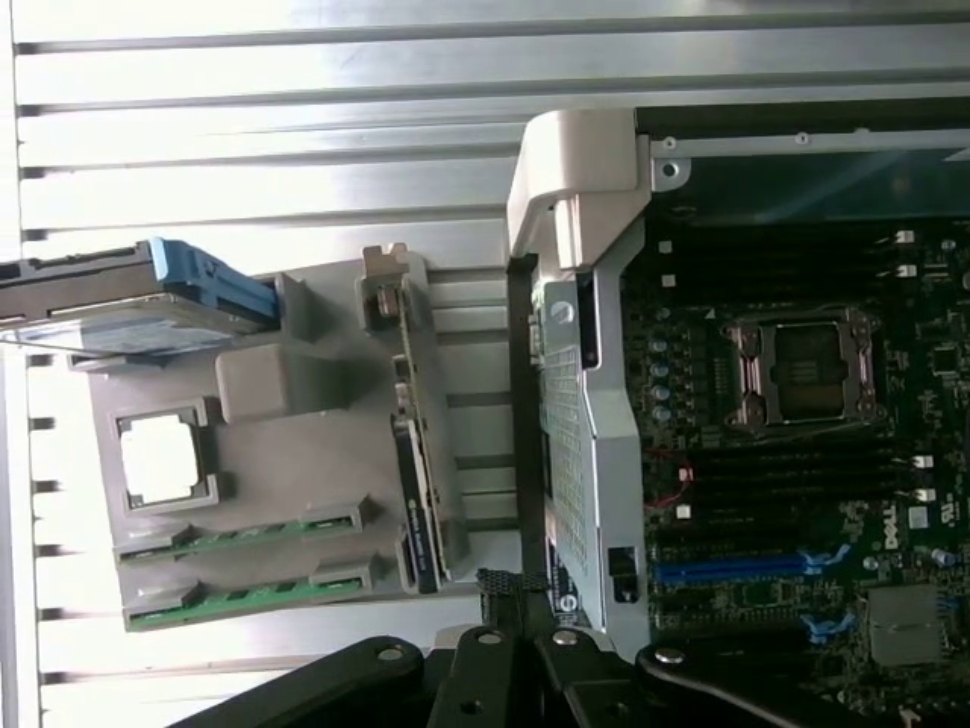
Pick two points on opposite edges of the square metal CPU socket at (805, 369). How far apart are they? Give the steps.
Actual span: about 8.4 cm
Opposite edges: (739, 375), (872, 363)
Apparent span = sqrt((872 - 739)^2 + (375 - 363)^2) = 134 px
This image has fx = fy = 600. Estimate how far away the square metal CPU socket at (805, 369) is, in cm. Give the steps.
Distance = focal length * actual span / apparent span = 600 * 8.4 / 134 = 37.6 cm
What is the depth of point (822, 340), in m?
0.36
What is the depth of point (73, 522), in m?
0.37
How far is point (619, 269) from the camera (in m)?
0.23
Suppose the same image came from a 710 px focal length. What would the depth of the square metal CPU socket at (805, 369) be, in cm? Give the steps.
Distance = focal length * actual span / apparent span = 710 * 8.4 / 134 = 44.5 cm
